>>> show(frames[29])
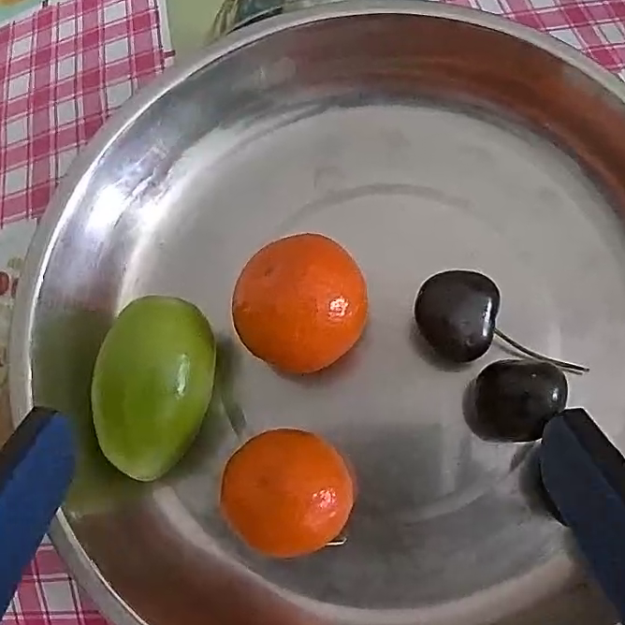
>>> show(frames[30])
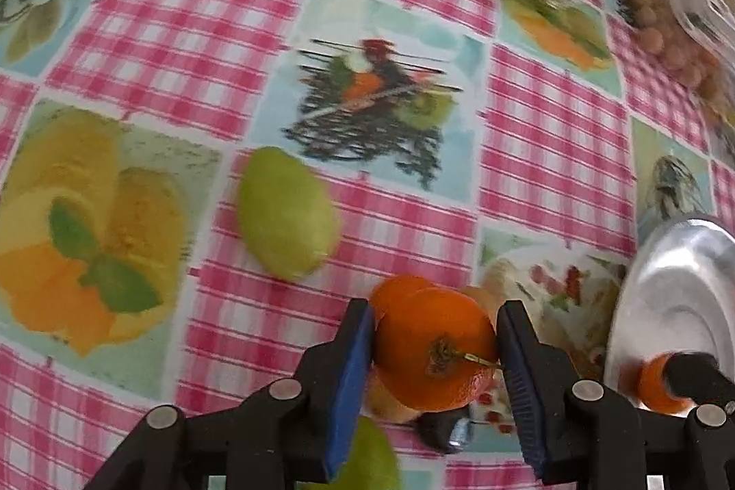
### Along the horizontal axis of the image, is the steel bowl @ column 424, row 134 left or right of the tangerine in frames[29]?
Right

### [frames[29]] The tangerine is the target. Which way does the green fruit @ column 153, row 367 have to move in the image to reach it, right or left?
Right

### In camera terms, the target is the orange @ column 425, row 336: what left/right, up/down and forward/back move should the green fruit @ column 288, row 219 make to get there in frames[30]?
5.1 cm right, then 2.9 cm down, then 4.1 cm back

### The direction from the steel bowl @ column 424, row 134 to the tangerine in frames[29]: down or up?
Down

